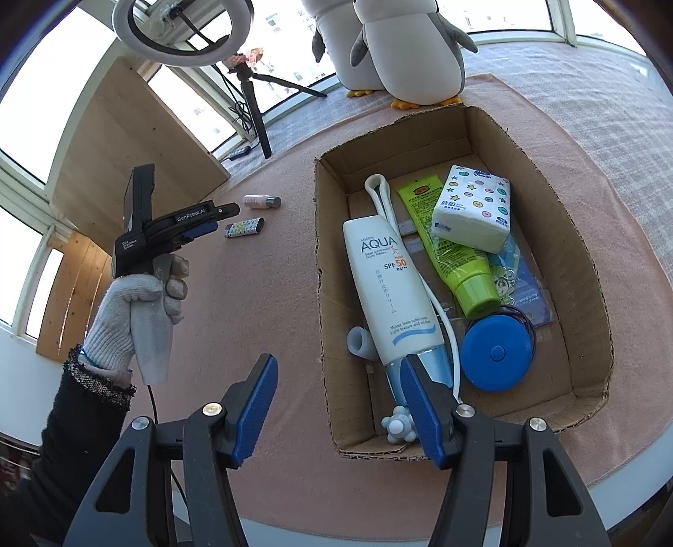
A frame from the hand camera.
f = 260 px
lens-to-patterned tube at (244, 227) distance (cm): 34.9
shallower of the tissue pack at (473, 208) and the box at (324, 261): tissue pack
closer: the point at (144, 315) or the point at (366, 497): point at (366, 497)
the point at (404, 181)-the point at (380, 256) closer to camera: point at (380, 256)
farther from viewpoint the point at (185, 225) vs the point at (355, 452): point at (185, 225)
